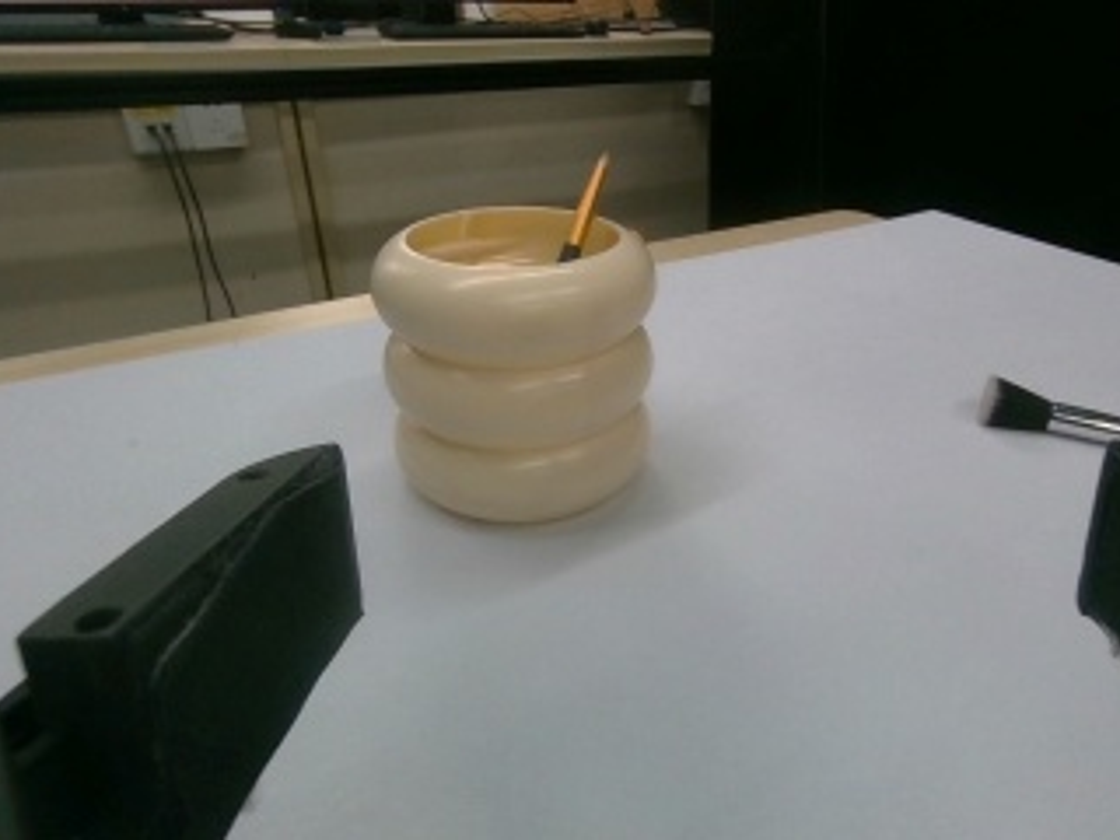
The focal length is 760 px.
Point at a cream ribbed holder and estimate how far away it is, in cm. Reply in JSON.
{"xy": [519, 344], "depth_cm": 24.7}
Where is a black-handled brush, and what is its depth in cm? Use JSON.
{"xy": [1013, 411], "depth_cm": 35.3}
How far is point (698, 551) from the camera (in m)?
0.275
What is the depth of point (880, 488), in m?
0.313
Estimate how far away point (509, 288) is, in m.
0.241
